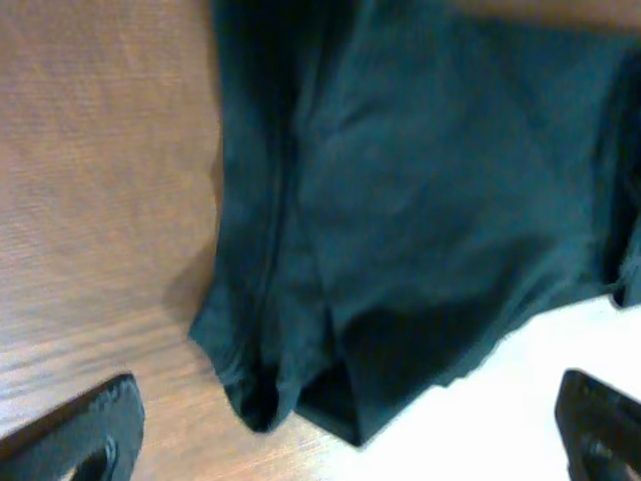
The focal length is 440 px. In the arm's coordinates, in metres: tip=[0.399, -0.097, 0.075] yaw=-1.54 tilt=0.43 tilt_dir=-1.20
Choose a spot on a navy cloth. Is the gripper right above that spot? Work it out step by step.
Navy cloth: pixel (492, 171)
Where the gripper would land: (270, 274)
Gap right in the picture ≈ 0.090 m
Gap up in the picture ≈ 0.034 m
Picture right, in the arm's axes = (cos(yaw), sin(yaw)) = (cos(-1.54), sin(-1.54)) = (0.031, -1.000)
Picture up, in the arm's axes = (-sin(yaw), cos(yaw)) = (1.000, 0.031)
Move = gap right × picture right + gap up × picture up = 0.090 × (0.031, -1.000) + 0.034 × (1.000, 0.031) = (0.037, -0.089) m
Target = tip + move = (0.399, -0.097) + (0.037, -0.089) = (0.436, -0.186) m
Length of the move = √(0.037² + (-0.089)²) = 0.096 m
Lined up (within 0.02 m)? 0.096 ≥ 0.02, so no
